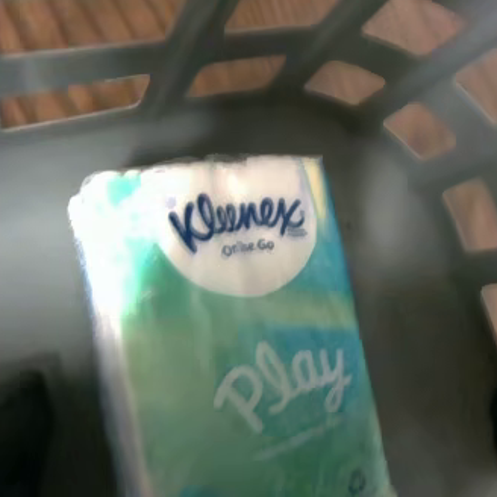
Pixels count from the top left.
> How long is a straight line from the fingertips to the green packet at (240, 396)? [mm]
The gap is 10 millimetres.
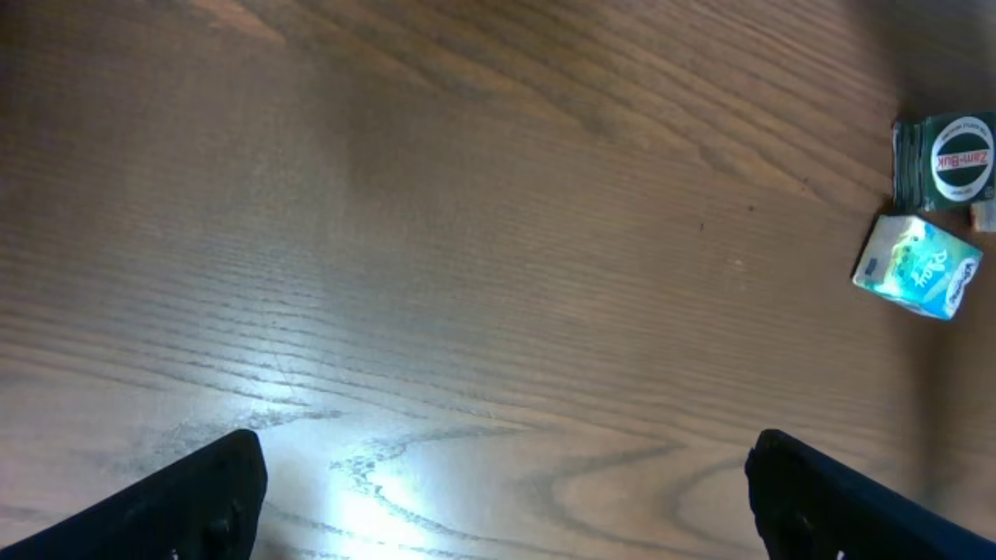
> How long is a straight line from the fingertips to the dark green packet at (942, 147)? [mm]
The gap is 405 millimetres.
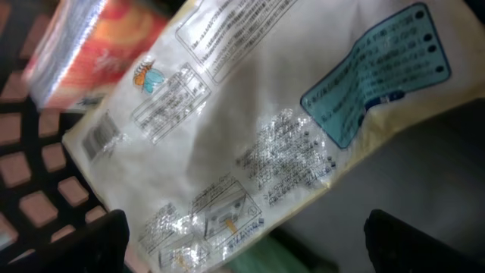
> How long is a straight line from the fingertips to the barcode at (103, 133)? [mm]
The gap is 91 millimetres.
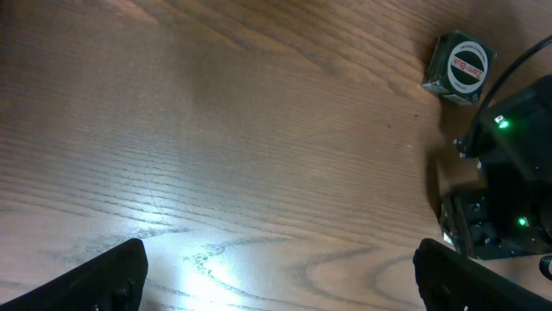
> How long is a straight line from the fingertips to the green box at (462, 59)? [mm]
The gap is 327 millimetres.
